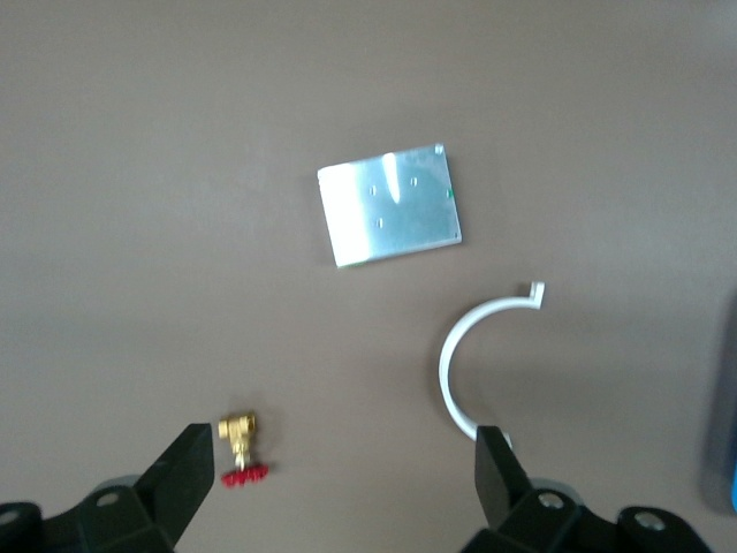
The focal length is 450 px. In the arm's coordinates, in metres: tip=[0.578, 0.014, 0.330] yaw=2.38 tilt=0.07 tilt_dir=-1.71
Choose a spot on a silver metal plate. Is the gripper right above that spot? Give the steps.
Silver metal plate: at (389, 202)
Going straight down, the gripper lands at: (376, 328)
Offset right in the image ≈ 0.019 m
Offset up in the image ≈ 0.133 m
Image right, in the arm's axes = (cos(yaw), sin(yaw)) = (cos(2.38), sin(2.38)) = (-0.724, 0.690)
Image up, in the arm's axes = (-sin(yaw), cos(yaw)) = (-0.690, -0.724)
Move = offset right * image right + offset up * image up = 0.019 * (-0.724, 0.690) + 0.133 * (-0.690, -0.724) = (-0.106, -0.083) m
New position = tip + move = (0.578, 0.014) + (-0.106, -0.083) = (0.472, -0.069) m
Length of the move = sqrt((-0.106)^2 + (-0.083)^2) = 0.135 m
Lined up (within 0.02 m)? 0.135 >= 0.02, so no
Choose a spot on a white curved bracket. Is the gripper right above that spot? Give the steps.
White curved bracket: at (533, 302)
Going straight down, the gripper lands at: (376, 328)
Offset right in the image ≈ 0.165 m
Offset up in the image ≈ 0.026 m
Image right, in the arm's axes = (cos(yaw), sin(yaw)) = (cos(2.38), sin(2.38)) = (-0.724, 0.690)
Image up, in the arm's axes = (-sin(yaw), cos(yaw)) = (-0.690, -0.724)
Move = offset right * image right + offset up * image up = 0.165 * (-0.724, 0.690) + 0.026 * (-0.690, -0.724) = (-0.137, 0.095) m
New position = tip + move = (0.578, 0.014) + (-0.137, 0.095) = (0.441, 0.109) m
Length of the move = sqrt((-0.137)^2 + 0.095^2) = 0.167 m
Lined up (within 0.02 m)? 0.167 >= 0.02, so no
